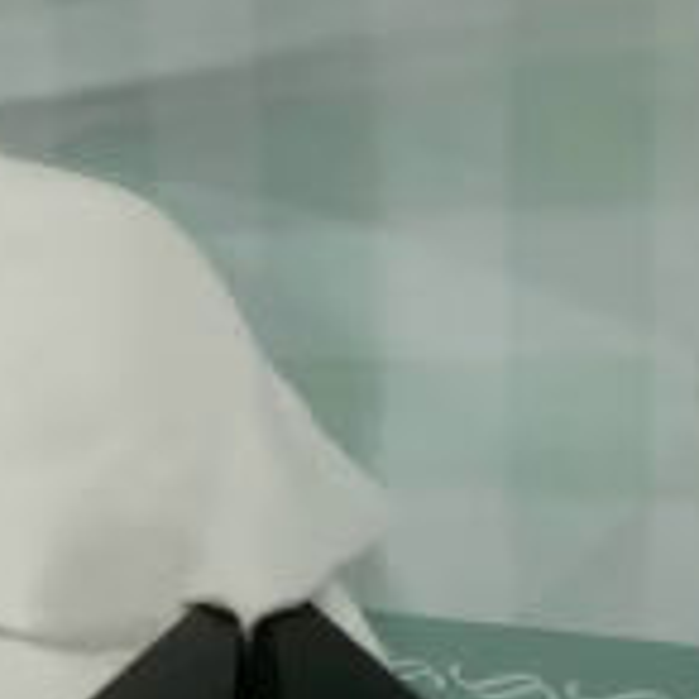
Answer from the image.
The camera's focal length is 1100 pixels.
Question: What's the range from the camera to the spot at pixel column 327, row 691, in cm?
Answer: 14.3

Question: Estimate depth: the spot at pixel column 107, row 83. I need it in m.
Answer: 0.370

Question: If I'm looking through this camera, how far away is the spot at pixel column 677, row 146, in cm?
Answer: 30.2

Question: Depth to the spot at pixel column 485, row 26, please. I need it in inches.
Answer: 12.5

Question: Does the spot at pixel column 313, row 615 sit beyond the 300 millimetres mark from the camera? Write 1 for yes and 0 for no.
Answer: 0

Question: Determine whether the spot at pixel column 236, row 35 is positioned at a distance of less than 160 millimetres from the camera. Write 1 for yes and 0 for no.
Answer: 0

